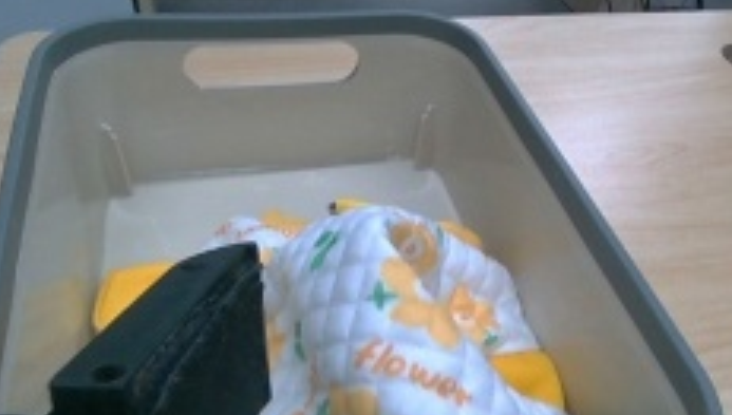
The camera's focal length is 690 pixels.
**Please compute the straight-line distance between the spot at [606, 185] and the spot at [1, 191]. I need it in cm. Digits only.**
30.5

**Which is farther away in this picture, the spot at [495, 74] or the spot at [464, 315]?**
spot at [495, 74]

**What's the length of the vector from the spot at [71, 229] to the spot at [495, 74]? I need it in cm. Digits only.**
19.0

**which one is more distant the spot at [606, 185] or the spot at [1, 191]**
spot at [606, 185]

